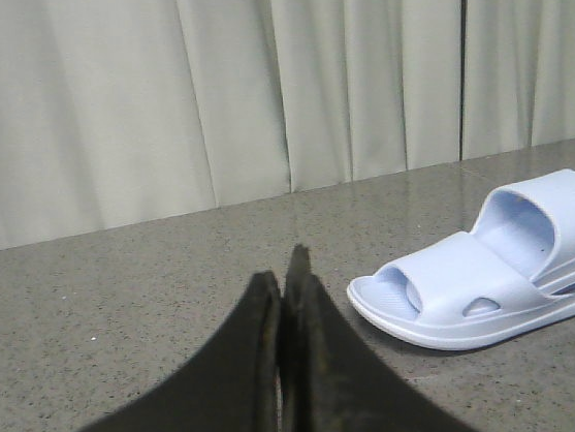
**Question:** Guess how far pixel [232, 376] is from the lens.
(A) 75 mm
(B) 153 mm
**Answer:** A

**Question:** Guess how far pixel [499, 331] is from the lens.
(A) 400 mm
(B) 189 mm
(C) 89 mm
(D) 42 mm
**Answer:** A

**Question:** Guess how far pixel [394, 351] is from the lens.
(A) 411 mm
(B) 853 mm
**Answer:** A

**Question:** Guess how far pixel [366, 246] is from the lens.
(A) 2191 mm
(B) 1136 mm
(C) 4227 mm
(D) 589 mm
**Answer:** D

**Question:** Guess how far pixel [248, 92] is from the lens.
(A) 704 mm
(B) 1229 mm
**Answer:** A

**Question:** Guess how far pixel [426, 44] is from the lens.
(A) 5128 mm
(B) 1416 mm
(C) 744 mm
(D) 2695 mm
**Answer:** C

